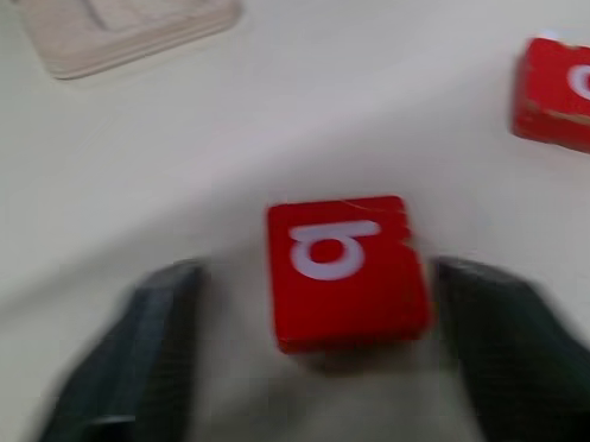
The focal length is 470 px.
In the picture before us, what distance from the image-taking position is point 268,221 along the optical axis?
0.101 m

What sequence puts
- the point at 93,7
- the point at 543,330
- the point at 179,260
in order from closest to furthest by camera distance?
the point at 543,330 → the point at 179,260 → the point at 93,7

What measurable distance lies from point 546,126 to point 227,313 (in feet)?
0.306

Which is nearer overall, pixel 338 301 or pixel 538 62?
pixel 338 301

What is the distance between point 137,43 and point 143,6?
1.6 centimetres

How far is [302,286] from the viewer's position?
0.302 feet

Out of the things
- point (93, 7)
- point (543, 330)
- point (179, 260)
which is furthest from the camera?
point (93, 7)

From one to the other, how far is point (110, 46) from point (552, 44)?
12.4 cm

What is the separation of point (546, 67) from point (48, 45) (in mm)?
138

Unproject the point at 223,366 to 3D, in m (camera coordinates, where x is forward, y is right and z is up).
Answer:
(0.091, -0.014, -0.029)

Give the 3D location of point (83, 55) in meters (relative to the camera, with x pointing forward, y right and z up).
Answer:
(0.131, -0.059, 0.046)

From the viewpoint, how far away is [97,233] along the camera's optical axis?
10.4cm

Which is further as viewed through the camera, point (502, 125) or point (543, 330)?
point (502, 125)

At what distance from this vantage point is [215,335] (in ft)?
0.309

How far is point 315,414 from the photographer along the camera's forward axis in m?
0.088

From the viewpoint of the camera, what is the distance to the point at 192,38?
137 mm

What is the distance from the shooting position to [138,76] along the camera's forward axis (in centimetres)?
12.9

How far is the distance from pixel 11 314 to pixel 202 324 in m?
0.040

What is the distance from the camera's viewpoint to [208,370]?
91 millimetres

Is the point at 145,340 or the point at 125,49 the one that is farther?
the point at 125,49

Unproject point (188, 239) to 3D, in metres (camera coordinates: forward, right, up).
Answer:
(0.103, -0.024, -0.004)

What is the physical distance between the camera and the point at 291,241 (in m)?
0.098

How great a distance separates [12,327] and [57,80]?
7.0 centimetres
